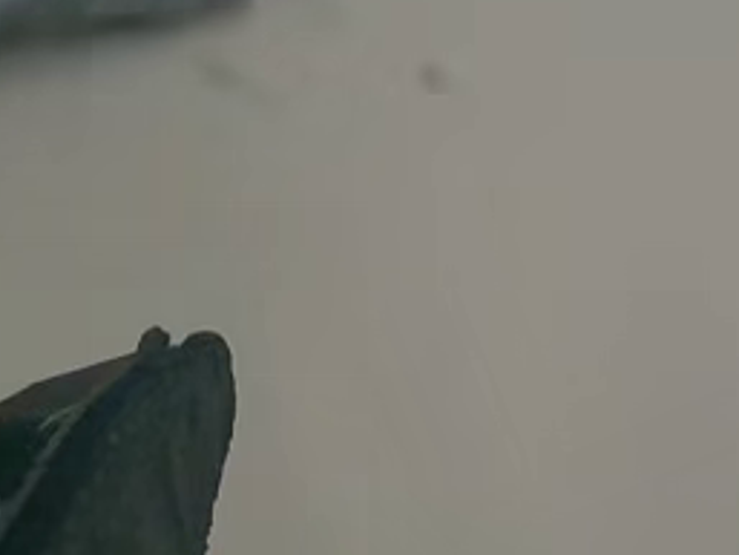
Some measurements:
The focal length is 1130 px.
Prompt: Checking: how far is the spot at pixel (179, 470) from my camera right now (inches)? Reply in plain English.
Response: That's 3.5 inches.

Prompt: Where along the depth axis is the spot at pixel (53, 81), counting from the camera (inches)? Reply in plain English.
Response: I'd say 9.4 inches.

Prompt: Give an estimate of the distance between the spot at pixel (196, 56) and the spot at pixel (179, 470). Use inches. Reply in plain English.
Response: My estimate is 7.0 inches.

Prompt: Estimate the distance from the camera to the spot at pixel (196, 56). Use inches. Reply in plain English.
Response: About 10.0 inches from the camera.

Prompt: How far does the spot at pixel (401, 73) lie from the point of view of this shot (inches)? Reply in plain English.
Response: The depth is 10.6 inches.

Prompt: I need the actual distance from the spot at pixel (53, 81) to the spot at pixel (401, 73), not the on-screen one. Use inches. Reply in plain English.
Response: Somewhere around 3.1 inches.

